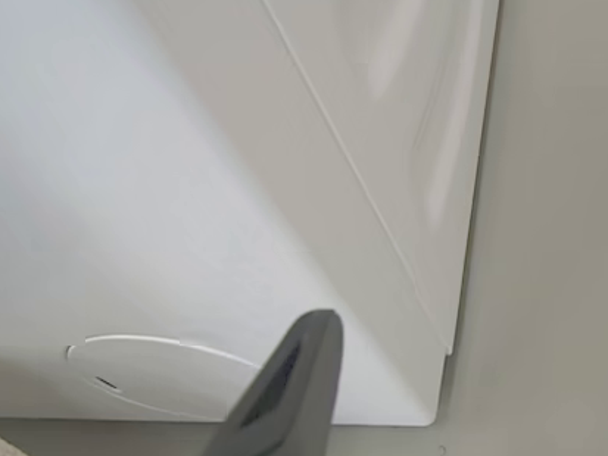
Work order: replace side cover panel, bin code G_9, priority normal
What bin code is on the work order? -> The bin code on the work order is G_9.
From the camera's point of view, is pixel (69, 105) more than 9cm away? (yes/no) -> Yes
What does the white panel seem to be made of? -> It seems to be made of smooth, glossy plastic or painted metal.
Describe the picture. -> A dark gripper finger is in front of a smooth white panel with a rounded outline near its lower edge, beside a plain grey-beige surface.
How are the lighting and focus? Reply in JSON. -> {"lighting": "soft, with bright reflections on the white surface", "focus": "slightly soft"}
